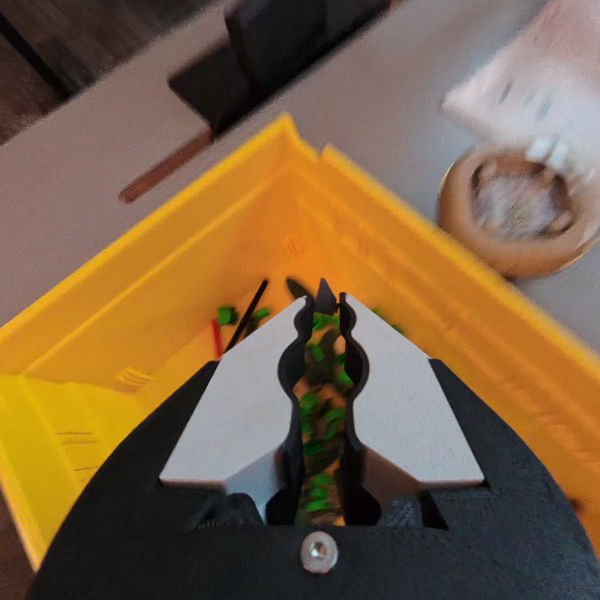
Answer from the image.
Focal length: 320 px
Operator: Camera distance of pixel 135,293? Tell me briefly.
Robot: Looks like 20.2 centimeters.
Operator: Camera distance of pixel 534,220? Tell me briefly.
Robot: Looks like 20.4 centimeters.
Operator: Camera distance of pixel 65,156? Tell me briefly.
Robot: Looks like 37.7 centimeters.
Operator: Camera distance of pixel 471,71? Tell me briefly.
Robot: Looks like 32.1 centimeters.
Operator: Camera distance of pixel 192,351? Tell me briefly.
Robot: Looks like 26.0 centimeters.
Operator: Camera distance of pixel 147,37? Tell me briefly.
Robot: Looks like 172.2 centimeters.
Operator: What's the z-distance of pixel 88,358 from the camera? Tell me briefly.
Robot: I'd estimate 21.1 centimeters.
